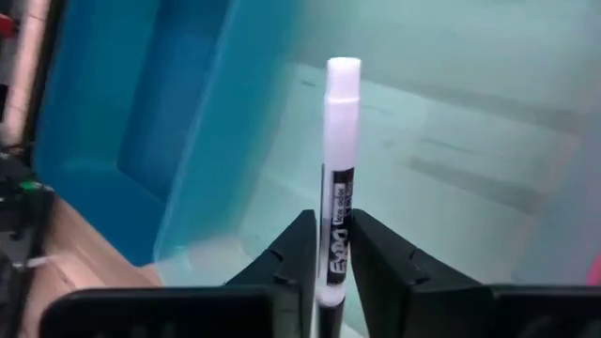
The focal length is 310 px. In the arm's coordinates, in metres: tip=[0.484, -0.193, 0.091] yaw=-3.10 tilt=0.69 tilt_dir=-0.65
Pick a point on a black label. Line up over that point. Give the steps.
Black label: at (338, 223)
Where the gripper would land: (401, 208)
Offset right in the image ≈ 0.008 m (as if seen from straight overhead; perspective puts the point's pixel left of the landing spot)
Offset up in the image ≈ 0.001 m
Image right, in the arm's axes = (cos(yaw), sin(yaw)) = (cos(-3.10), sin(-3.10)) = (-0.999, -0.042)
Image up, in the arm's axes = (-sin(yaw), cos(yaw)) = (0.042, -0.999)
Move = offset right * image right + offset up * image up = 0.008 * (-0.999, -0.042) + 0.001 * (0.042, -0.999) = (-0.008, -0.001) m
Target = tip + move = (0.484, -0.193) + (-0.008, -0.001) = (0.476, -0.194) m
Distance to move = sqrt((-0.008)^2 + (-0.001)^2) = 0.008 m
Already lined up (within 0.02 m)? 0.008 < 0.02, so yes
